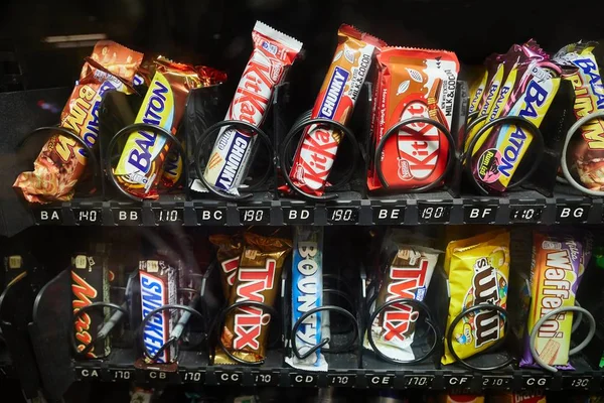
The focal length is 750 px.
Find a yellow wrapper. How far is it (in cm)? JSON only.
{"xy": [476, 288], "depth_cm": 74.8}
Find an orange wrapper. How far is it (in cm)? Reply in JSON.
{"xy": [82, 123], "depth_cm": 72.2}
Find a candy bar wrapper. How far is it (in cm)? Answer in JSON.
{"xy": [250, 106], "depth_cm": 71.5}
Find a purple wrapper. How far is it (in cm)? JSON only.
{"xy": [555, 262], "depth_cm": 74.4}
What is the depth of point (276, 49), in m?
0.72
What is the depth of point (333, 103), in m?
0.70
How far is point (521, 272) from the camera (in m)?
0.77
